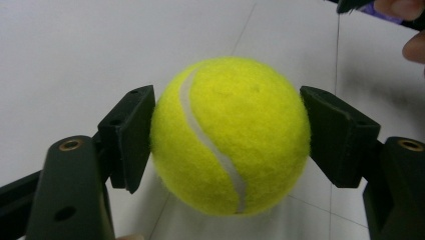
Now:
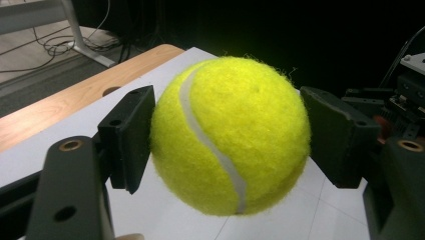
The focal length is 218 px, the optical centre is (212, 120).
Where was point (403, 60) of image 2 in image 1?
moved
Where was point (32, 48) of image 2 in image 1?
out of view
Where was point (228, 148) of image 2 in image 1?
moved
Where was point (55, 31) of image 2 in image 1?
out of view
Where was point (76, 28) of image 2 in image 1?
out of view
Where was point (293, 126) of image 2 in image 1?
moved
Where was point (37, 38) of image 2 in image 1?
out of view
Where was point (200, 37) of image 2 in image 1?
out of view
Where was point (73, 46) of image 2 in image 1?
out of view
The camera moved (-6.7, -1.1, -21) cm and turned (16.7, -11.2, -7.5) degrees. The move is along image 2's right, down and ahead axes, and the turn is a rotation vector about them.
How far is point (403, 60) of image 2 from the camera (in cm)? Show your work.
In image 1: it moved, so can't triangulate
Depth by eye ≈ 24.5 cm
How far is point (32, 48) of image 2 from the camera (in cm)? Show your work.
In image 1: out of view, so can't triangulate
Depth by eye ≈ 173.4 cm
